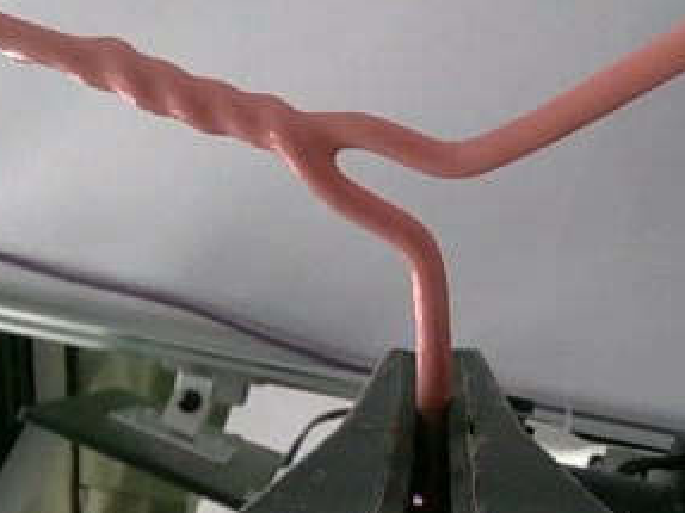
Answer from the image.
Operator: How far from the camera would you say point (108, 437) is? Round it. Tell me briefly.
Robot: Along the camera's viewing axis, point (108, 437) is 80 cm out.
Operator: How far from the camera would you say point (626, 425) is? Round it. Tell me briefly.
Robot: Along the camera's viewing axis, point (626, 425) is 90 cm out.
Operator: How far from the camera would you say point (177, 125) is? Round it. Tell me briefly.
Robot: Along the camera's viewing axis, point (177, 125) is 78 cm out.
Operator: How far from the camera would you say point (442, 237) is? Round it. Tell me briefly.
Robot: Along the camera's viewing axis, point (442, 237) is 81 cm out.
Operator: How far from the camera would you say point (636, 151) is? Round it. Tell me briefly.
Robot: Along the camera's viewing axis, point (636, 151) is 72 cm out.
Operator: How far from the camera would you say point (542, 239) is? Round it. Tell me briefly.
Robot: Along the camera's viewing axis, point (542, 239) is 79 cm out.
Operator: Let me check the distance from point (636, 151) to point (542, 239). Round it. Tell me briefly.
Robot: The 3D distance between point (636, 151) and point (542, 239) comes to 12 cm.
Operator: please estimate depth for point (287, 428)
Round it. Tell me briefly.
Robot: Along the camera's viewing axis, point (287, 428) is 98 cm out.
